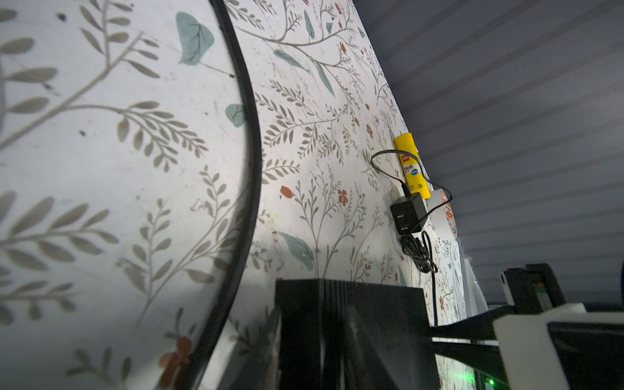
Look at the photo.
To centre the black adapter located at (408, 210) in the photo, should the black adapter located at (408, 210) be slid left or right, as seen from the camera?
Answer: left
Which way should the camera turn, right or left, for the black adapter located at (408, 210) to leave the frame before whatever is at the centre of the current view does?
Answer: left
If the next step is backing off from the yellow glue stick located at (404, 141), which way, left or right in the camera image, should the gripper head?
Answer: left
